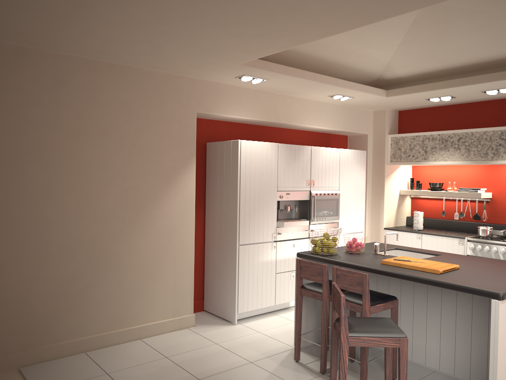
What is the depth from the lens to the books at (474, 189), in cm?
685.3
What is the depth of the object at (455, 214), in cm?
727.7
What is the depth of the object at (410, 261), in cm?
408.3
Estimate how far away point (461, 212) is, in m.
7.121
